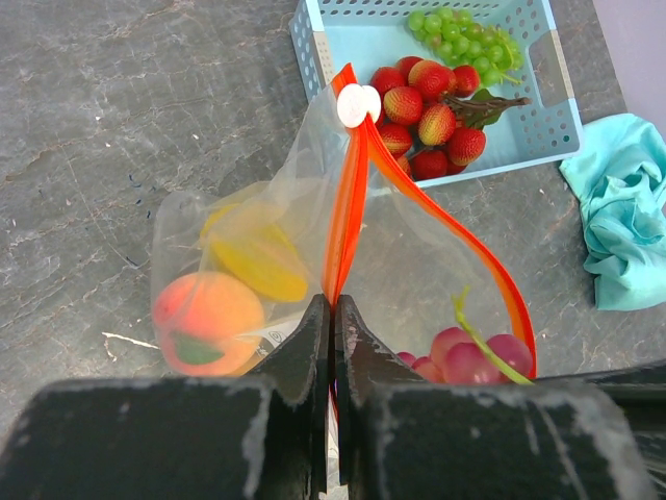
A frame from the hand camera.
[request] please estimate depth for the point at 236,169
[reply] Roughly 38.3 cm.
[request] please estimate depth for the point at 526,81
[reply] Roughly 48.7 cm.
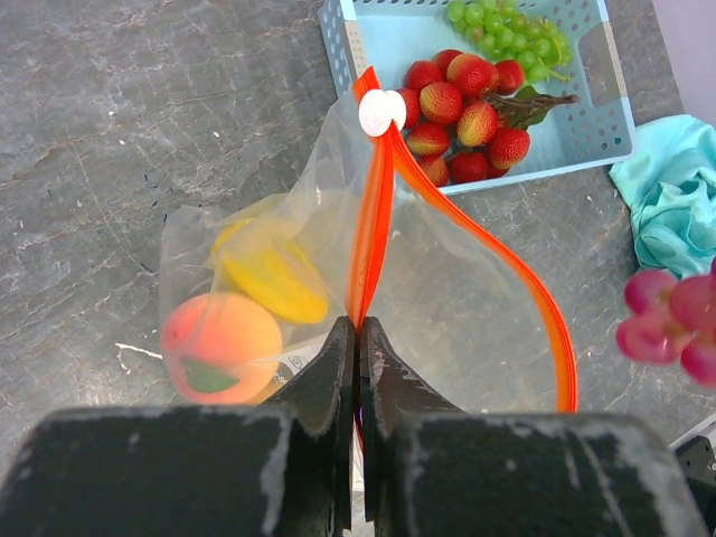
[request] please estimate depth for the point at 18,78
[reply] Roughly 32.1 cm.
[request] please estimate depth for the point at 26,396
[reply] Roughly 30.5 cm.
